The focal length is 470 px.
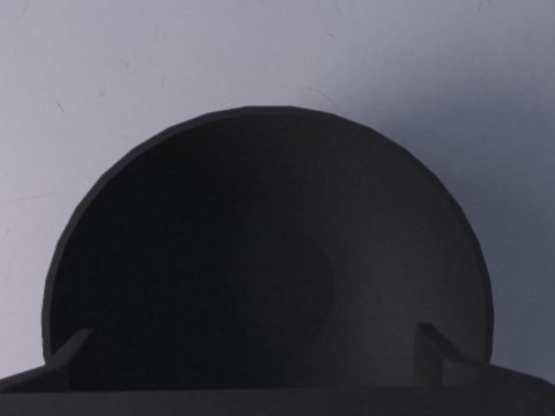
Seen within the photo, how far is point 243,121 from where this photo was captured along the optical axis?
0.170 m

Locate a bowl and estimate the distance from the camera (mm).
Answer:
(266,259), 227 mm

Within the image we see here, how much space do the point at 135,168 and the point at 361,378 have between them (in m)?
0.142

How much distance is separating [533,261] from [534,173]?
44 mm

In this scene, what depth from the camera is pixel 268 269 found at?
0.228 m

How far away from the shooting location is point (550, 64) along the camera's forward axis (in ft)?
0.744

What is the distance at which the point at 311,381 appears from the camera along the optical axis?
0.754 ft

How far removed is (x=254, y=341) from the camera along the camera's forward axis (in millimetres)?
232

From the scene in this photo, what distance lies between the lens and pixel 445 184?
231 mm

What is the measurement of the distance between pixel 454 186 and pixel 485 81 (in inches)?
2.02

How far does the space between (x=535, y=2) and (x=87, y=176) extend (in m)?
0.227

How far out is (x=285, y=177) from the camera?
0.211 m

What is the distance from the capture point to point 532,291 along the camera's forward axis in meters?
0.240

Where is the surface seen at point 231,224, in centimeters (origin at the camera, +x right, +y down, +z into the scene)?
(-2.2, 0.8, 22.3)

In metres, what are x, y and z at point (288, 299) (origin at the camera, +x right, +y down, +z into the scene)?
(0.005, 0.045, 0.230)
